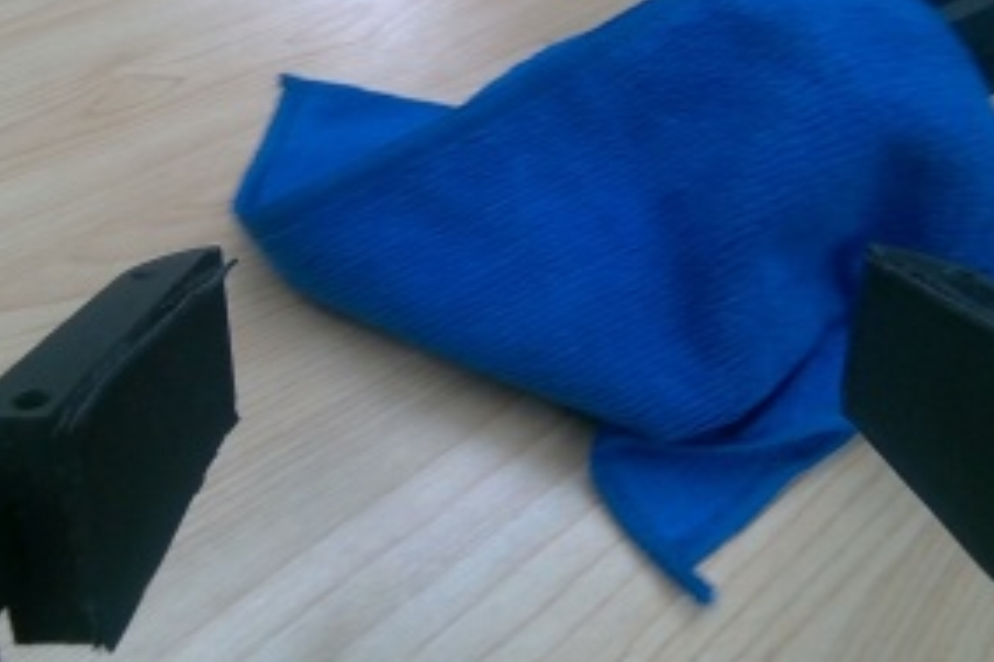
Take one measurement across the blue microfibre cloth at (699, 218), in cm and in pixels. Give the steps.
True size ≈ 13.5 cm
Edges: (456, 363), (968, 60)
Size in pixels = √((968 - 456)² + (363 - 60)²) = 595 px
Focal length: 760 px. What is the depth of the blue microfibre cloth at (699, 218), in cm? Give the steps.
Distance = focal length · true size / size in pixels = 760 · 13.5 / 595 = 17.2 cm
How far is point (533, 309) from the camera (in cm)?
17.5
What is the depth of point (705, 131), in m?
0.17
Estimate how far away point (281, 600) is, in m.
0.16
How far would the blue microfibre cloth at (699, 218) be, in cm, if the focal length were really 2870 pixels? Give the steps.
Distance = focal length · true size / size in pixels = 2870 · 13.5 / 595 = 65.1 cm
